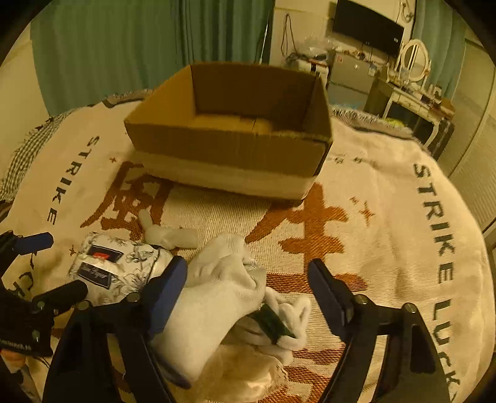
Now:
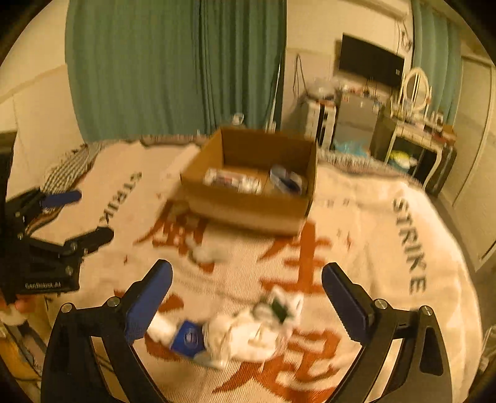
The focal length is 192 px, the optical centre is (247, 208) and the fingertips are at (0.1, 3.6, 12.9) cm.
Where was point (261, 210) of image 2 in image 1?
[250, 165]
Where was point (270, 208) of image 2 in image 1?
[263, 161]
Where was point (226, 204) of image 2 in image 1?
[197, 160]
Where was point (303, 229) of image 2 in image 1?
[307, 194]
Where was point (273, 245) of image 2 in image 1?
[265, 217]
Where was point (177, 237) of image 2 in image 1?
[130, 214]
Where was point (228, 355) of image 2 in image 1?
out of view
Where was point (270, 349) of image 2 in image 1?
[263, 382]
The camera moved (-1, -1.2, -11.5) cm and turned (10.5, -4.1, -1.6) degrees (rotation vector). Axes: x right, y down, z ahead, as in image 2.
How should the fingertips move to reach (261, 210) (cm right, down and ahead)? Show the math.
Match in image 1: (250, 165)
Lens distortion: small
Corrected for the turn = (250, 165) rotated by (-10.5, 4.1, 1.6) degrees = (264, 201)
Disparity in y = 201 - 210 = -9 px, too small to triangulate
Depth by eye ≈ 30.1 cm
Right of the camera = (x - centre x) × depth / focal length = (261 - 247) × 30.1 / 192 = 2.2 cm
Down from the camera = (y - centre y) × depth / focal length = (210 - 208) × 30.1 / 192 = 0.3 cm
From the fingertips = (right, down, depth) - fingertips = (2.2, 0.3, 30.1) - (0.1, 3.6, 12.9) = (2.1, -3.3, 17.2) cm
If I closed now, would that point be between the fingertips? no
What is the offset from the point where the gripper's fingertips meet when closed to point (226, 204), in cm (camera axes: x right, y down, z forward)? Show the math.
Match in image 1: (197, 160)
Lens distortion: too large to triangulate
Depth by eye ≈ 31.2 cm
Right of the camera = (x - centre x) × depth / focal length = (226 - 247) × 31.2 / 192 = -3.4 cm
Down from the camera = (y - centre y) × depth / focal length = (204 - 208) × 31.2 / 192 = -0.7 cm
From the fingertips = (right, down, depth) - fingertips = (-3.4, -0.7, 31.2) - (0.1, 3.6, 12.9) = (-3.5, -4.3, 18.3) cm
If I closed now, would that point be between the fingertips? no
